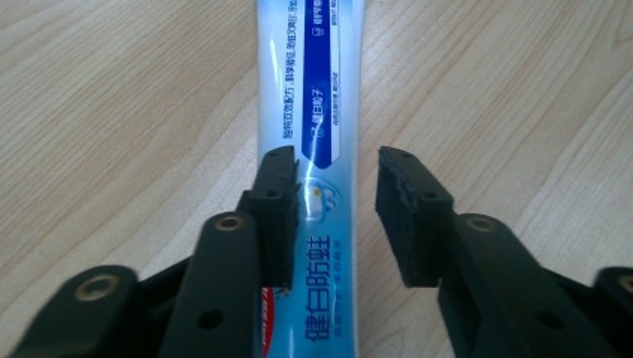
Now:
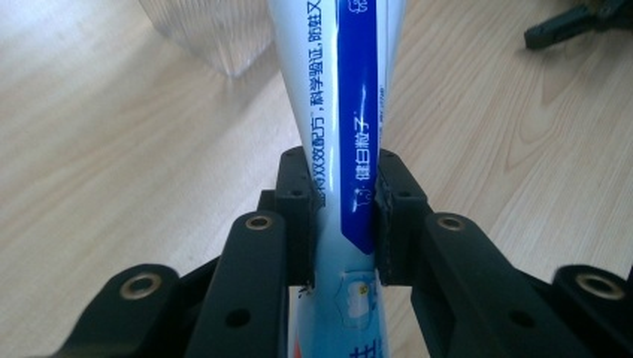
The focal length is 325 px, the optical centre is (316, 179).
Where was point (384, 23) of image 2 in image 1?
moved
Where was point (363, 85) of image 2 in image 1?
moved
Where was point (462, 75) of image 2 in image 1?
out of view
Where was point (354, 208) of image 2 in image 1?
moved
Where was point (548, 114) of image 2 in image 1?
out of view
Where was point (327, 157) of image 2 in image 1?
moved
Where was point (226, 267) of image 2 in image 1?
on the gripper
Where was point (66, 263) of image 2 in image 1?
[28, 134]
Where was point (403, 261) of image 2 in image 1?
on the gripper
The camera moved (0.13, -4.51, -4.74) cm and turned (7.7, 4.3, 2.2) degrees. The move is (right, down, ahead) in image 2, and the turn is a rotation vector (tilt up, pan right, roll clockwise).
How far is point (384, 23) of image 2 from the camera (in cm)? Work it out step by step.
Same point in image 1: it moved, so can't triangulate
Estimated depth ≈ 8.3 cm
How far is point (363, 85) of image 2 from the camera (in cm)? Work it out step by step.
Same point in image 1: it moved, so can't triangulate
Estimated depth ≈ 8.4 cm
